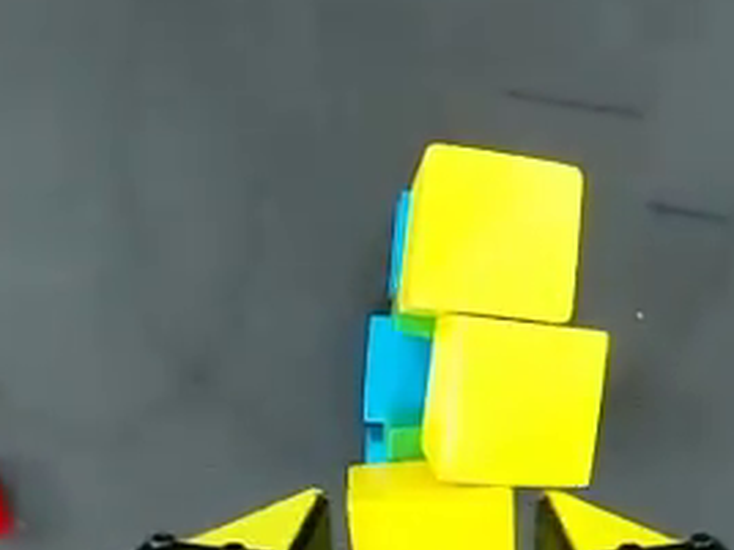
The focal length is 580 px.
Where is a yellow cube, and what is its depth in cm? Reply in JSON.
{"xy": [494, 228], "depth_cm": 10.3}
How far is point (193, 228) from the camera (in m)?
0.181
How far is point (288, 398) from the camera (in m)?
0.181
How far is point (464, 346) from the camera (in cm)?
10.1
